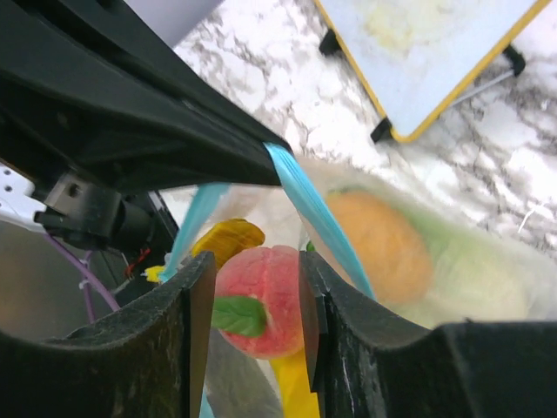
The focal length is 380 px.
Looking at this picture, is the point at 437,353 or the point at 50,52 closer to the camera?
the point at 437,353

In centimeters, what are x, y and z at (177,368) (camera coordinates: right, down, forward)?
(-2.5, 4.0, 9.2)

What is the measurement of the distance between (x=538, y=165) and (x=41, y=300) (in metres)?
0.658

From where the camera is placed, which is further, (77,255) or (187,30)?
(187,30)

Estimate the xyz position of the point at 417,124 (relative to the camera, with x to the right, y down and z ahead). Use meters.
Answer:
(0.136, -0.082, 0.370)

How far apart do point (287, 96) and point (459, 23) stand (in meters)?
0.226

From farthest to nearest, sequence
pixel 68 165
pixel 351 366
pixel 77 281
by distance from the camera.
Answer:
pixel 77 281
pixel 68 165
pixel 351 366

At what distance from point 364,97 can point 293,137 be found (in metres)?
0.097

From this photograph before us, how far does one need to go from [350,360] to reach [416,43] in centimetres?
37.3

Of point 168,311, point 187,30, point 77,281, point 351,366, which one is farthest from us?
point 187,30

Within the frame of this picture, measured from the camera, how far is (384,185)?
16.27 inches

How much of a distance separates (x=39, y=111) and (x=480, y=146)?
1.286ft

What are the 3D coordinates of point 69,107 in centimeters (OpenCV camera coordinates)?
(-7.4, -3.6, 13.2)

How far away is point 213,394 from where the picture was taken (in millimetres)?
414

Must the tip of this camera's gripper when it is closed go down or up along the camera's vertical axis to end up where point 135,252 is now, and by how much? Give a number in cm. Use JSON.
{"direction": "down", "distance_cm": 3.8}

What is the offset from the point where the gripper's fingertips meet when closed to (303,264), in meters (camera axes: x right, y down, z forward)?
(0.017, 0.001, -0.012)

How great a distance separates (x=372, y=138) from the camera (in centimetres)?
41.6

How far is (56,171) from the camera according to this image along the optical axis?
0.509 feet

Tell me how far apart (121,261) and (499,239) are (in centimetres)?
45.7

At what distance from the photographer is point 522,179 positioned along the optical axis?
0.364m

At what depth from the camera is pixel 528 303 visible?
33.3 cm

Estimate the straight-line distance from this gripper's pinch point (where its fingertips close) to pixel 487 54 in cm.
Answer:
27.6

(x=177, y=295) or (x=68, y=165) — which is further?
(x=68, y=165)

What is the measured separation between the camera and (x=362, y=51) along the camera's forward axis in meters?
0.429

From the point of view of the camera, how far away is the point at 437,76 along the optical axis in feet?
1.137

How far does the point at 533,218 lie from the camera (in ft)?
1.153

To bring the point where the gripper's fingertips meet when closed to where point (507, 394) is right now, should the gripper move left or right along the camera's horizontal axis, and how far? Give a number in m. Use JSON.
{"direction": "right", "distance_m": 0.027}
